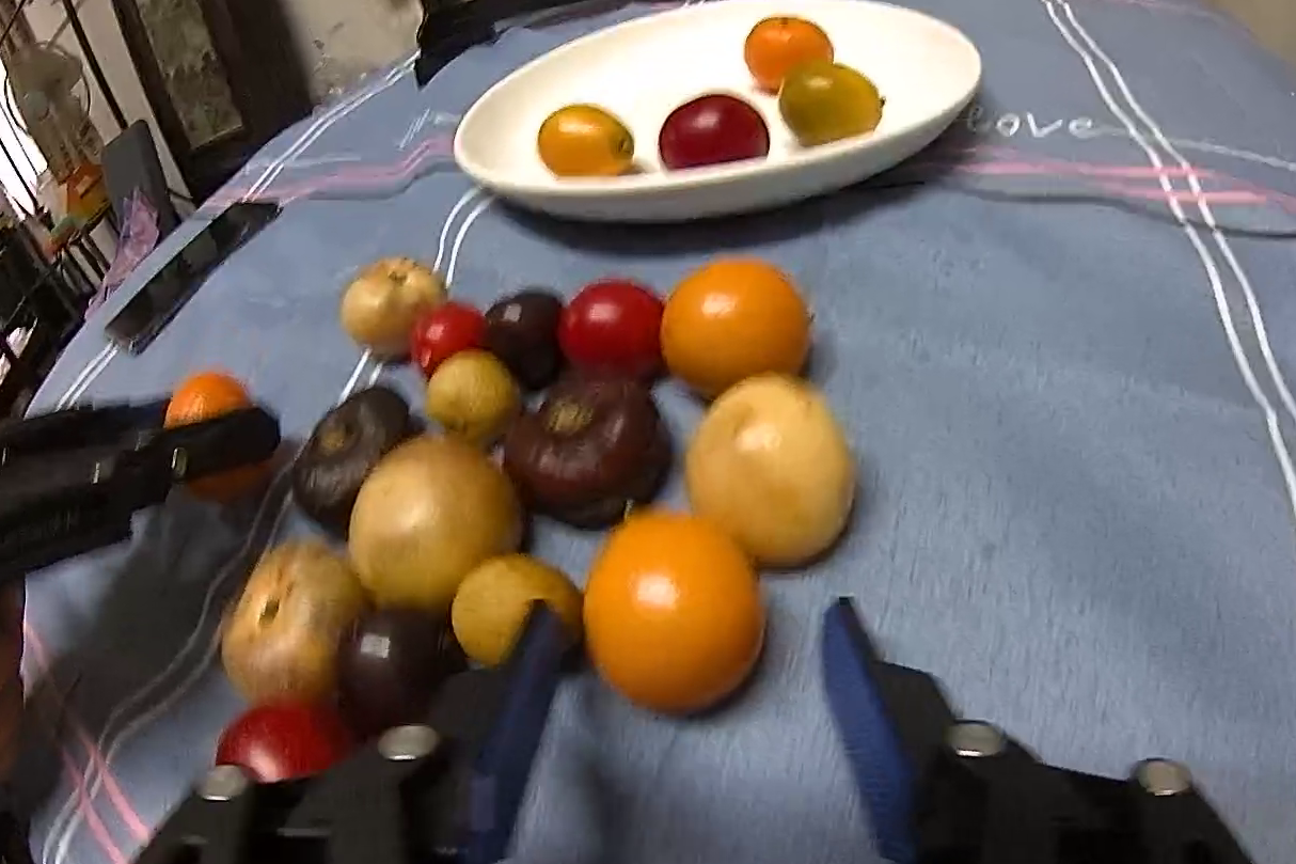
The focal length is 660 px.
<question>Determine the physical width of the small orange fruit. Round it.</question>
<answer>3 cm.</answer>
